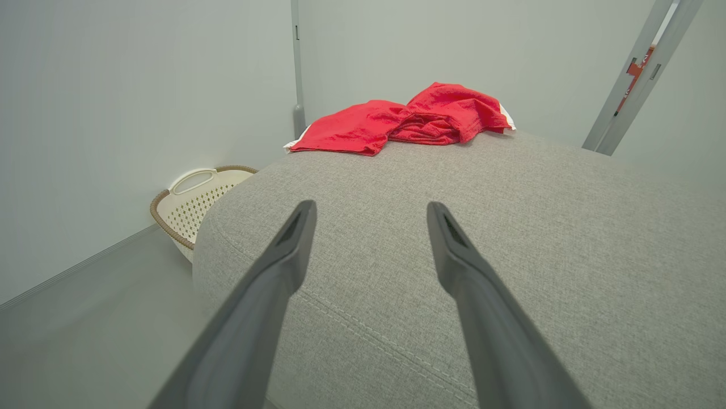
Input: Which is farther out, the spot at pixel <119, 145> or the spot at pixel <629, 169>?
[a] the spot at pixel <119, 145> [b] the spot at pixel <629, 169>
Output: a
Input: The spot at pixel <616, 345> to the spot at pixel <106, 301>, how far?
[a] 2415 mm [b] 381 mm [c] 705 mm [d] 1305 mm
Output: c
Input: How far away does the spot at pixel <106, 301> sit from the point where this was shot?
[a] 313 mm [b] 702 mm [c] 1051 mm [d] 469 mm
Output: d
Input: Distance of the spot at pixel <212, 114> from camera < 1300 mm?
[a] No [b] Yes
Output: b
Input: Estimate depth: the spot at pixel <616, 345>.
[a] 111 mm [b] 189 mm
Output: b
Input: How far from the camera would you say the spot at pixel <638, 350> is?
[a] 383 mm [b] 790 mm [c] 185 mm [d] 90 mm
Output: c
Input: What's the camera's distance to the spot at pixel <520, 274>?
[a] 430 mm [b] 126 mm [c] 233 mm
Output: c
